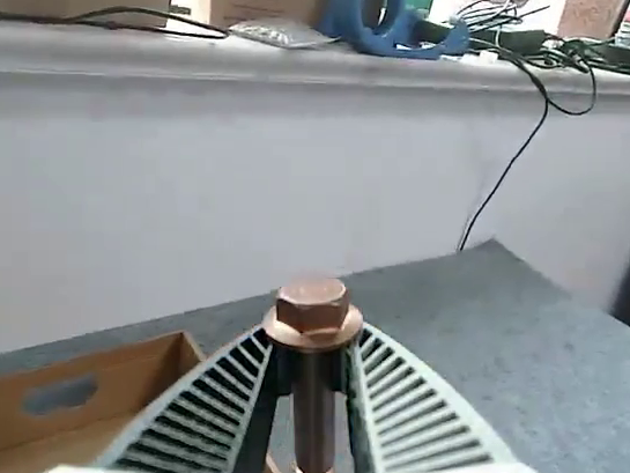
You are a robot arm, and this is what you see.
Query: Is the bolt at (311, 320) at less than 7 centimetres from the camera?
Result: no
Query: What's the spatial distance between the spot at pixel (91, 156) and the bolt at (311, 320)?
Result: approx. 37.7 centimetres
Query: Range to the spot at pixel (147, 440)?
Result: approx. 8.8 centimetres
